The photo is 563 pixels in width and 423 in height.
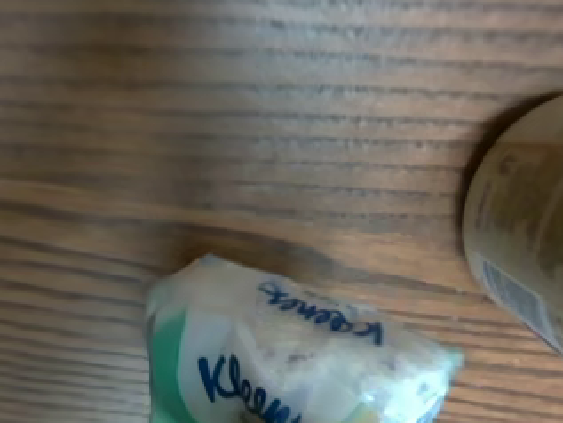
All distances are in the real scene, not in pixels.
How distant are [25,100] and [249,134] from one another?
5.6 centimetres

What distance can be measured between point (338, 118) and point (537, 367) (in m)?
0.10

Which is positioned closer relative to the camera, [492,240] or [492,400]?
[492,240]

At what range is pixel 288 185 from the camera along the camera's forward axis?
0.514 feet

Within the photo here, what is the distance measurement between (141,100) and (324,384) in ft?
0.29

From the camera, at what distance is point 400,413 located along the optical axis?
3.69 inches

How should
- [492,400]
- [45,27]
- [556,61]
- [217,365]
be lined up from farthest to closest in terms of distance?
[492,400] > [556,61] > [45,27] > [217,365]

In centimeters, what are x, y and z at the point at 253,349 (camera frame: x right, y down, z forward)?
(-0.4, 2.2, 8.9)

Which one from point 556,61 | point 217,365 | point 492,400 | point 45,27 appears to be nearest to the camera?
point 217,365

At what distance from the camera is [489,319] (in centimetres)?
17.7

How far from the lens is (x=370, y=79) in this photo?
0.15 metres

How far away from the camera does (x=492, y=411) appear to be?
0.19 metres

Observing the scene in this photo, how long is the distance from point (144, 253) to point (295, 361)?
3.07 inches

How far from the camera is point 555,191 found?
0.418ft

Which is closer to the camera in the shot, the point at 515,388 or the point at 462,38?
the point at 462,38

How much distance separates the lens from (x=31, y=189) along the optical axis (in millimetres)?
147

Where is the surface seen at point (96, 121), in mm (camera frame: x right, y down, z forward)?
(-46, -22, 145)

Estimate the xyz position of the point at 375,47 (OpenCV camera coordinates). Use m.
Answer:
(0.024, -0.042, 0.152)

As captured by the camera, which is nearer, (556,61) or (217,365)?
(217,365)

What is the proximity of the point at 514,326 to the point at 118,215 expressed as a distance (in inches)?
4.85

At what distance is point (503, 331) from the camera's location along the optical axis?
0.586ft

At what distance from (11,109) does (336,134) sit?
8.2 cm

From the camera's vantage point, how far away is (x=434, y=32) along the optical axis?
15.3 centimetres
